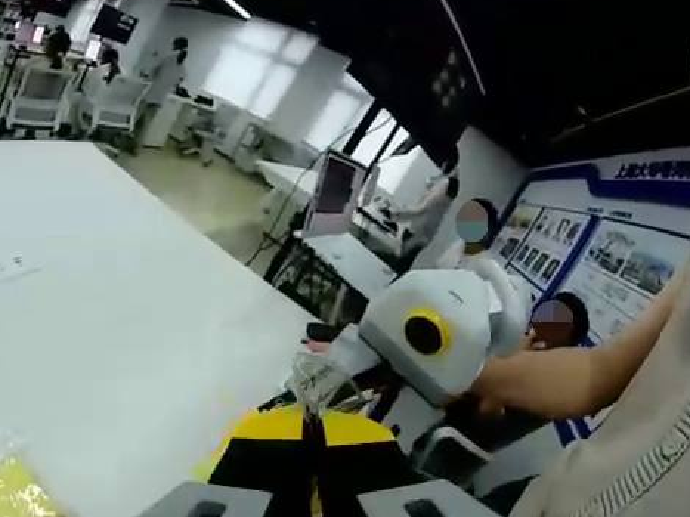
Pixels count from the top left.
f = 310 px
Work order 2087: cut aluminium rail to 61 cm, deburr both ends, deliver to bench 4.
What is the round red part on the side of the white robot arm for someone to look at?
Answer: The round part on the white robot arm is yellow and black, not red.
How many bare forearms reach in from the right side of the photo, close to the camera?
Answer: There is one bare forearm reaching in from the right.
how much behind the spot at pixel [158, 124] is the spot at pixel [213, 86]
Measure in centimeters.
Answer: 120.9 centimeters.
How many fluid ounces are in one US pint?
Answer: 16 fluid ounces
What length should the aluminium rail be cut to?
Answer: 61 cm
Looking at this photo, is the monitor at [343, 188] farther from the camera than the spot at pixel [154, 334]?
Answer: Yes.
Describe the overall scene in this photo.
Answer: This is a tilted view of an indoor lab or office with a large white table, desks, screens and several people working. A white robotic device with a yellow and black round part is near the middle, with someone's bare arm beside it. Display boards with pictures hang on the wall at the right, and bright windows are in the background.
